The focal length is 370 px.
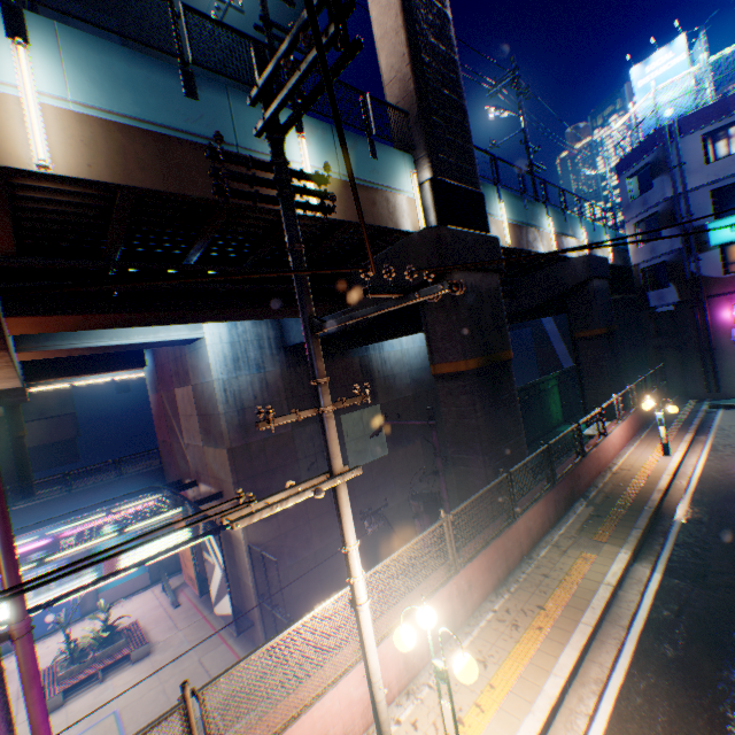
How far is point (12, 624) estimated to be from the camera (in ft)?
16.4

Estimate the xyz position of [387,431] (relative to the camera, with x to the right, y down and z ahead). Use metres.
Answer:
(1.20, 3.82, 22.03)

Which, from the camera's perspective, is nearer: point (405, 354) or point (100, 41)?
point (100, 41)

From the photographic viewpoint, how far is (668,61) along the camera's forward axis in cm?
2130

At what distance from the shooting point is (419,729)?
5.53 meters

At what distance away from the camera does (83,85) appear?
6.06m

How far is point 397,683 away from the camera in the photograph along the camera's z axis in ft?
20.1

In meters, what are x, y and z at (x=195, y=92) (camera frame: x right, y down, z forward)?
(-3.40, -5.45, 7.29)

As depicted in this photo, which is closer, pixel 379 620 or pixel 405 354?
pixel 379 620

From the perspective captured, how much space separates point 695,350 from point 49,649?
38514 mm

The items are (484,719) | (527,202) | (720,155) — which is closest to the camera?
(484,719)

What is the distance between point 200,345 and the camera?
16219 millimetres

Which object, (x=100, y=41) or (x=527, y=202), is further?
(x=527, y=202)

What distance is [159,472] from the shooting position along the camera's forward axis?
24.3 meters

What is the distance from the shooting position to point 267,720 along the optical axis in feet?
16.5

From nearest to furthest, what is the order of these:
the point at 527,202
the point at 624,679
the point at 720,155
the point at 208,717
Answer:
the point at 208,717
the point at 624,679
the point at 527,202
the point at 720,155

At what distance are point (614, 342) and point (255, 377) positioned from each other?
68.6 feet

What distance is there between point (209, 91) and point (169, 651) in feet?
72.0

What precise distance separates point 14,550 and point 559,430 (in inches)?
1804

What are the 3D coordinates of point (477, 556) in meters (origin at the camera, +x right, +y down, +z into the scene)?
(2.39, 4.11, 7.99)

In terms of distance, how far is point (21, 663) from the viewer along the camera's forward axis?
5.01 m

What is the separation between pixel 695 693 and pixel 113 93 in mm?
13444

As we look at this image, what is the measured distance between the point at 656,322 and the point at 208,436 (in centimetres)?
2786
